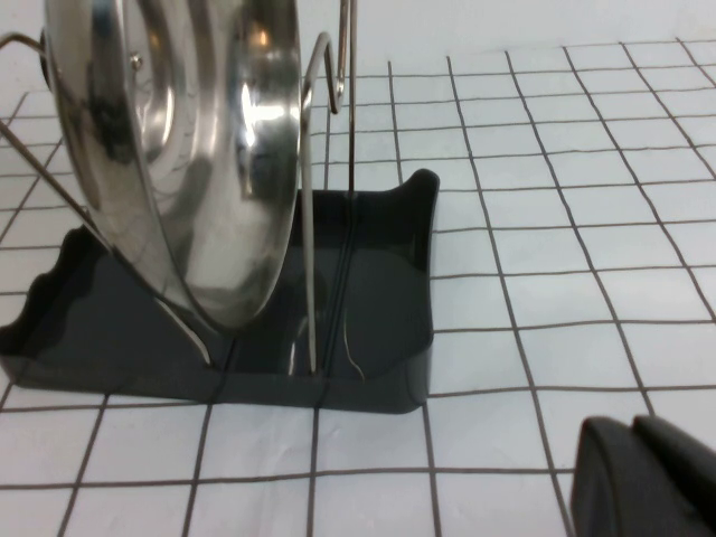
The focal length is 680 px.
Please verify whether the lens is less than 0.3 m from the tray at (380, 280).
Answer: no
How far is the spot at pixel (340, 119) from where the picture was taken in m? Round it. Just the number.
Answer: 0.54
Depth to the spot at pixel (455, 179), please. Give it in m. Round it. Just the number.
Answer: 0.48
